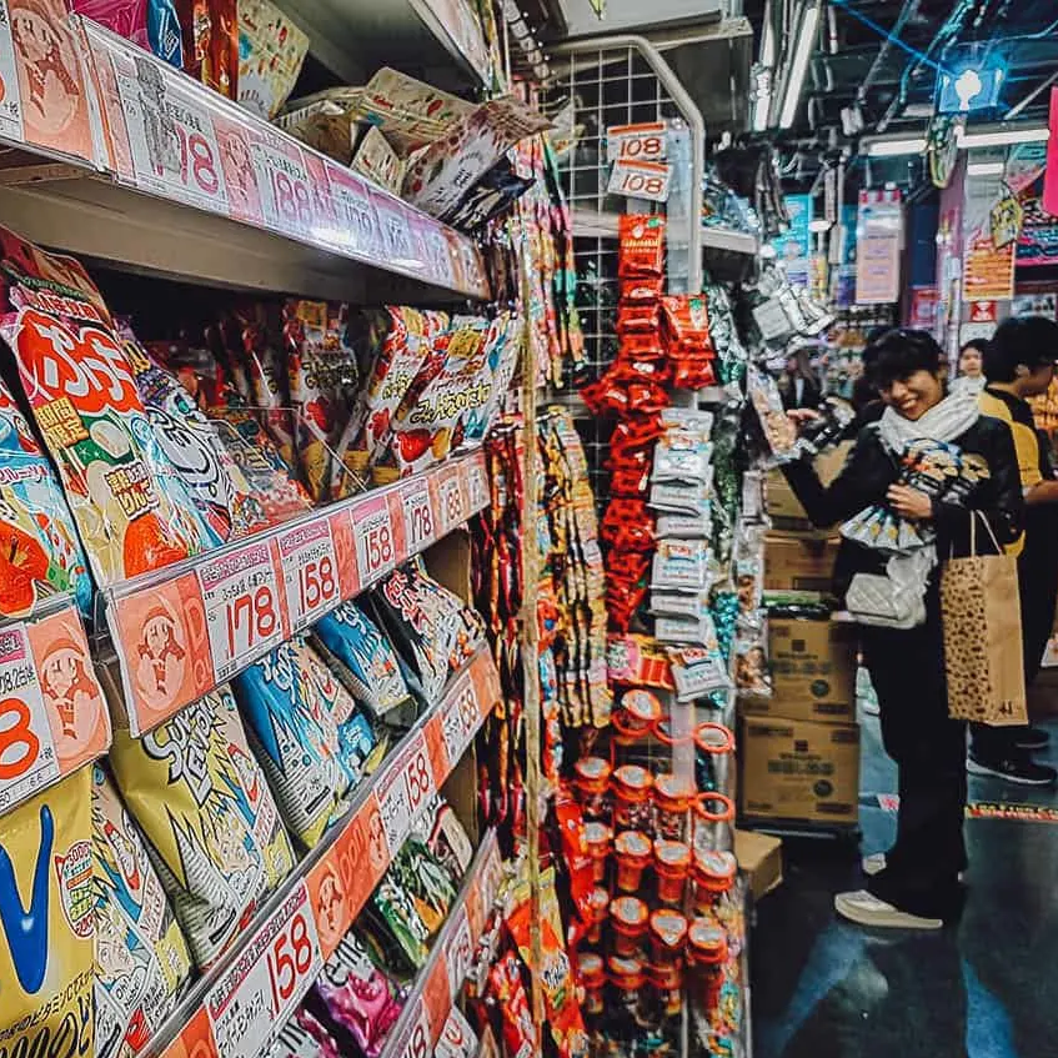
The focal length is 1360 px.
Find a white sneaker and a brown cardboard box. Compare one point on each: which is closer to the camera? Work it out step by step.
White sneaker: pixel (880, 913), depth ≈ 361.8 cm
Brown cardboard box: pixel (798, 771), depth ≈ 411.3 cm
Depths: 361.8 < 411.3
Answer: white sneaker
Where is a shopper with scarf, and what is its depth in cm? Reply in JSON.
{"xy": [902, 607], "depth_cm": 352.9}
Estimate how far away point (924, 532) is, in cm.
350.5
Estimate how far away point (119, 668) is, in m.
1.162
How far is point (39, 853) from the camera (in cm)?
110.7
